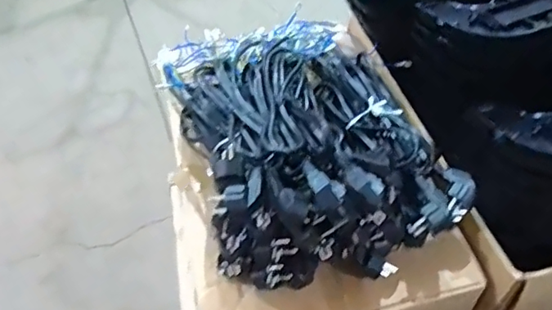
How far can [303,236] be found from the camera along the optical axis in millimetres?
591

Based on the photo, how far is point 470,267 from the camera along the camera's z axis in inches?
25.57

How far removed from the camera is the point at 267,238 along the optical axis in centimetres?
58.5

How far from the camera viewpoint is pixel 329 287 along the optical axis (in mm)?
660

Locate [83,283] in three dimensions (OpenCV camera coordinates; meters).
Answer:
(-0.607, 0.404, 1.693)

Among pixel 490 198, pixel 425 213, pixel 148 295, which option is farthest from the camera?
pixel 148 295

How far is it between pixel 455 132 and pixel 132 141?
1.426 m

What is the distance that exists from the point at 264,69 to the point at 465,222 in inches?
12.97

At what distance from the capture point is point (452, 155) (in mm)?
769

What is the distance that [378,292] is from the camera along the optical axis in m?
0.644

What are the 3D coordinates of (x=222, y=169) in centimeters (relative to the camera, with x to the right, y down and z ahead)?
(-5.7, 1.6, 57.9)

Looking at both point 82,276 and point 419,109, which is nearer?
point 419,109

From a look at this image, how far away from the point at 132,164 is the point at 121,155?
0.059m

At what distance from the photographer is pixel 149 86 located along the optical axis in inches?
88.96

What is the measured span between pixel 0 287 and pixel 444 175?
1.468 m

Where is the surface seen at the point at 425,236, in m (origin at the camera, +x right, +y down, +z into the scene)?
(0.181, 0.099, 0.652)

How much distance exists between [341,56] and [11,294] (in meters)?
1.319

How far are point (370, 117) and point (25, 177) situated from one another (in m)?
1.597

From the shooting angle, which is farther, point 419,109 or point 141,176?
point 141,176

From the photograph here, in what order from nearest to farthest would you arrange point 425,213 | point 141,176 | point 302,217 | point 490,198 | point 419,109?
point 302,217 → point 425,213 → point 490,198 → point 419,109 → point 141,176

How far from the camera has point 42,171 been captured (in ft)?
6.458

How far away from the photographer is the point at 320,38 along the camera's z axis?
3.006 feet

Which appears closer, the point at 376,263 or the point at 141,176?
the point at 376,263
